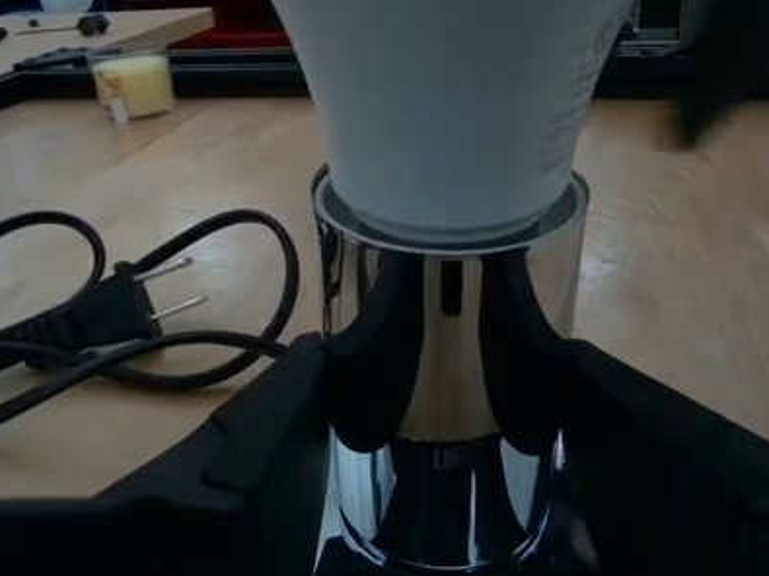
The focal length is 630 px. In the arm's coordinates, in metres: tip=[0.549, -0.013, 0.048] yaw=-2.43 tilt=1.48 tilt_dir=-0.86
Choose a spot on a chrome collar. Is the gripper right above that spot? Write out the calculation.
Chrome collar: pixel (440, 324)
Where the gripper would land: (445, 554)
Gap right in the image ~ -0.002 m
Gap up in the image ~ -0.019 m (measured in the arm's xy plane; from this camera angle, the point appears above the landing spot)
Image right, in the arm's axes = (cos(yaw), sin(yaw)) = (cos(-2.43), sin(-2.43)) = (-0.757, -0.653)
Image up, in the arm's axes = (-sin(yaw), cos(yaw)) = (0.653, -0.757)
Move = gap right * image right + gap up * image up = -0.002 * (-0.757, -0.653) + (-0.019) * (0.653, -0.757) = (-0.011, 0.016) m
Target = tip + move = (0.549, -0.013) + (-0.011, 0.016) = (0.538, 0.003) m
Distance to move = sqrt((-0.011)**2 + 0.016**2) = 0.019 m
Lined up (within 0.02 m)? 0.019 < 0.02, so yes
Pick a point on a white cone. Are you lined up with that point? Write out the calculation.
White cone: pixel (454, 37)
Where the gripper would land: (445, 554)
Gap right in the image ~ -0.001 m
Gap up in the image ~ -0.024 m (measured in the arm's xy plane; from this camera angle, the point appears above the landing spot)
Image right, in the arm's axes = (cos(yaw), sin(yaw)) = (cos(-2.43), sin(-2.43)) = (-0.757, -0.653)
Image up, in the arm's axes = (-sin(yaw), cos(yaw)) = (0.653, -0.757)
Move = gap right * image right + gap up * image up = -0.001 * (-0.757, -0.653) + (-0.024) * (0.653, -0.757) = (-0.015, 0.019) m
Target = tip + move = (0.549, -0.013) + (-0.015, 0.019) = (0.534, 0.006) m
Distance to move = sqrt((-0.015)**2 + 0.019**2) = 0.024 m
Lined up (within 0.02 m)? 0.024 >= 0.02, so no
